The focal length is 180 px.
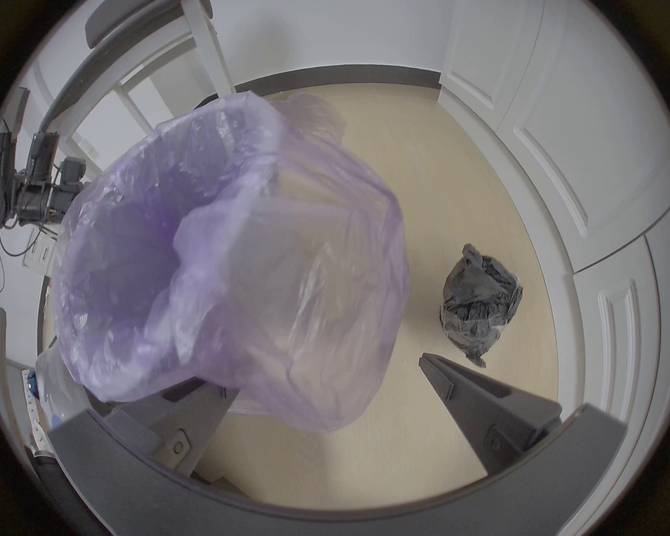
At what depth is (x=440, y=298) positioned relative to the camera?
27.2 cm

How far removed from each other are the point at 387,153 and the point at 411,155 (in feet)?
0.206

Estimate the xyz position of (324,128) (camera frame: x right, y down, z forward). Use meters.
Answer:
(-0.030, -0.415, 0.452)

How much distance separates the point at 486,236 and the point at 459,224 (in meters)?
0.070

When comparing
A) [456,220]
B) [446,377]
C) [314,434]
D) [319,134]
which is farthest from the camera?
[319,134]

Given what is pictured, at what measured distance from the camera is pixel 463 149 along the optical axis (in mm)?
404

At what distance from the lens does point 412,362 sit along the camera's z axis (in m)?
0.242

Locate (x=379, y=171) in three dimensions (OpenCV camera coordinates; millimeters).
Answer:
(101, -221, 376)

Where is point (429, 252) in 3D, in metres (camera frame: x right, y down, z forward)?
(0.171, -0.030, 0.302)

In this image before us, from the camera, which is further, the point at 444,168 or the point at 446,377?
the point at 444,168

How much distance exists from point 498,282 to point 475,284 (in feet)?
0.096

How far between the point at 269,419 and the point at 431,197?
1.674 ft

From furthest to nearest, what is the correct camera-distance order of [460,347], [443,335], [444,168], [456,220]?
[444,168] → [456,220] → [443,335] → [460,347]

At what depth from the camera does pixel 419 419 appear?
20.8cm

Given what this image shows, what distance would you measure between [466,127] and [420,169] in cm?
34.9

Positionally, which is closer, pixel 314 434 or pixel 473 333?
pixel 473 333

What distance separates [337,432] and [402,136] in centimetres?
68.4

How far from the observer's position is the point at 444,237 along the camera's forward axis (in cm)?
31.0

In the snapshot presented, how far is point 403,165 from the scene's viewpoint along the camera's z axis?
0.381m

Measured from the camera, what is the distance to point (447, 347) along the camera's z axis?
0.799 ft

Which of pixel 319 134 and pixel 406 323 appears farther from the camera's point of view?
pixel 319 134

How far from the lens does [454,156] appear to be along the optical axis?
0.391 metres

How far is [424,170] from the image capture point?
374 mm
